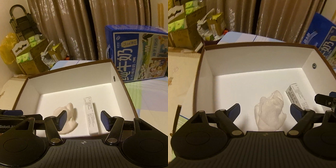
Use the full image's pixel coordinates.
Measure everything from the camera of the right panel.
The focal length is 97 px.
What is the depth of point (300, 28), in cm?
112.3
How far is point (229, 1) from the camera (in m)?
0.940
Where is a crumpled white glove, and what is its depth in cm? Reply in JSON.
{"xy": [270, 110], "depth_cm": 20.8}
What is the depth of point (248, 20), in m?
1.126
